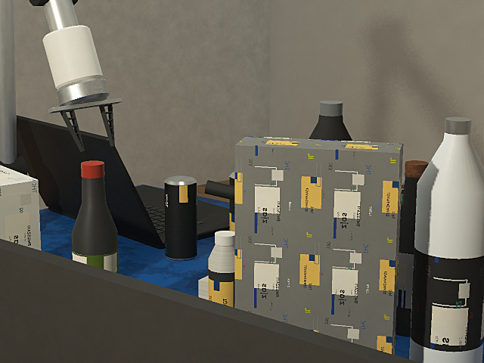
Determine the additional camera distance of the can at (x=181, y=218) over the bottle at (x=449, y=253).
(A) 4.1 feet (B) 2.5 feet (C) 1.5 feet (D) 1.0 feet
(C) 1.5 feet
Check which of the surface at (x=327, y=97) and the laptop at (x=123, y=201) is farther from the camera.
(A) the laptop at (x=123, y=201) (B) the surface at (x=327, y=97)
(B) the surface at (x=327, y=97)
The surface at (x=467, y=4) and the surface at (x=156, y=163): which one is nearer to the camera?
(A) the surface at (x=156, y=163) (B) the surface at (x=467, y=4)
(B) the surface at (x=467, y=4)
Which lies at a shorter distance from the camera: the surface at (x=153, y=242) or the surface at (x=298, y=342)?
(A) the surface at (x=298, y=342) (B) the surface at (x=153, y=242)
(A) the surface at (x=298, y=342)
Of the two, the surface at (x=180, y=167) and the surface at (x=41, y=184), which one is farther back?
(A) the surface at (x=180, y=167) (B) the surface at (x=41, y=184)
(A) the surface at (x=180, y=167)
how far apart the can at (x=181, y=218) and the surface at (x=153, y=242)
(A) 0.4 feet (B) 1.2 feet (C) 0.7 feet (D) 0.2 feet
(A) 0.4 feet
